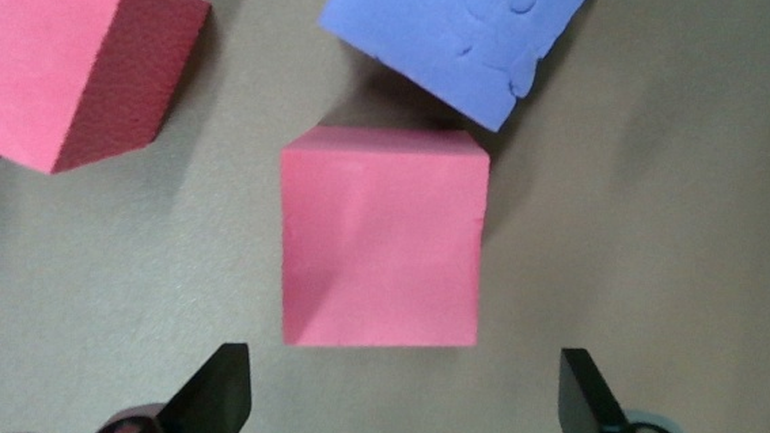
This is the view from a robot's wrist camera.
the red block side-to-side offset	Left: 0.006 m
